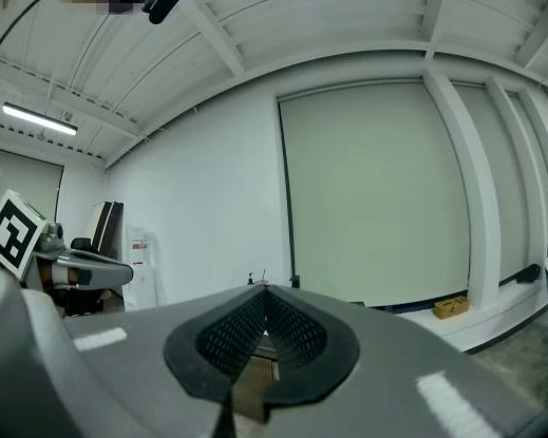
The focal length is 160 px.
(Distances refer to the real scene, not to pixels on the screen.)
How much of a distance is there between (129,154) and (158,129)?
102.8 cm

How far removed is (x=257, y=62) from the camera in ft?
3.450

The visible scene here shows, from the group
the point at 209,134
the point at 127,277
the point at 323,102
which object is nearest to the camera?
the point at 127,277

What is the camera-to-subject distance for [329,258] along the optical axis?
1185 mm

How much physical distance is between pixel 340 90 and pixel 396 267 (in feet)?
5.245

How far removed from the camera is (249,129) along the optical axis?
1267 millimetres

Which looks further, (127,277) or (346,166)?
(346,166)

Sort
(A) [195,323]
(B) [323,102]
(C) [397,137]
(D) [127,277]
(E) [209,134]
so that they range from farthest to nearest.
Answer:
(E) [209,134] → (B) [323,102] → (C) [397,137] → (D) [127,277] → (A) [195,323]

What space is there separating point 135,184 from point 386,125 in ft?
10.393

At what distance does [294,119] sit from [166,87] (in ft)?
4.986

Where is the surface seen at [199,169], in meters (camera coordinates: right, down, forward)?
(-0.745, -0.488, 1.427)

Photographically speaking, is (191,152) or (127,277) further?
(191,152)

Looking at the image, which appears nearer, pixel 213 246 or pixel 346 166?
pixel 346 166

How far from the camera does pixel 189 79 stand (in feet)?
3.940

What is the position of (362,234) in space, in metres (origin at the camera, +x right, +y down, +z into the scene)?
(0.661, 0.125, 1.104)

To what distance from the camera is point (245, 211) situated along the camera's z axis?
1.227 m

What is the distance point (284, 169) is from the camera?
134.1 centimetres

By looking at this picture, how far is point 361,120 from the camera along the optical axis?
3.622 feet

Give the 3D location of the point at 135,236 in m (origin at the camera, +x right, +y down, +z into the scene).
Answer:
(-1.537, 0.229, 1.421)

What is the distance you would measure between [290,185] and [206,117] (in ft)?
4.035

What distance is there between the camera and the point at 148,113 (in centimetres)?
153.2

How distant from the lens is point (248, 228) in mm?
1209

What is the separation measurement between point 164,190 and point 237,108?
1.238 m
